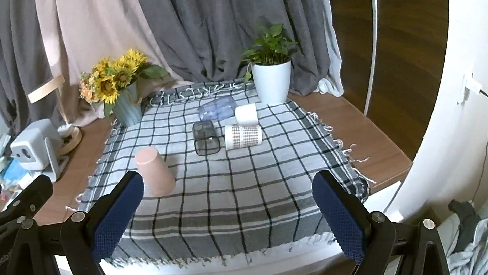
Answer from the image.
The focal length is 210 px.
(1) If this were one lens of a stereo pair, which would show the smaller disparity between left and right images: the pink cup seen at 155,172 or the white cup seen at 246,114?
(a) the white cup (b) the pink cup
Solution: a
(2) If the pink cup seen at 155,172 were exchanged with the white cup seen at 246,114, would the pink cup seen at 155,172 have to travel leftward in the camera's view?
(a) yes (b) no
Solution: b
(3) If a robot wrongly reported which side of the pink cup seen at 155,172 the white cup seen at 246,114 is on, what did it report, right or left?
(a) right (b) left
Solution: b
